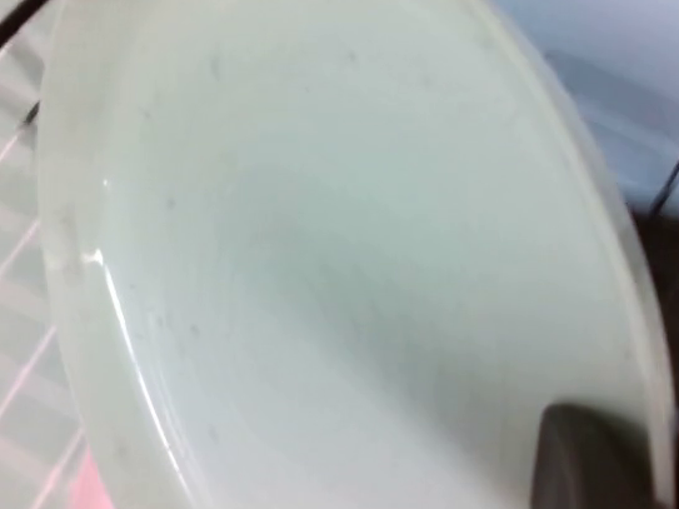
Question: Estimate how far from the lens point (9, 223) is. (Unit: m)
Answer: Close to 0.489 m.

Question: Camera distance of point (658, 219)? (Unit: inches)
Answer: Looks like 18.4 in.

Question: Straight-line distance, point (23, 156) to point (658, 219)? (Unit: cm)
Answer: I'd say 40.8 cm.

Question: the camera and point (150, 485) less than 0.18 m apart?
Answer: no

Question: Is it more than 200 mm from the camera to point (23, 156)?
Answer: yes

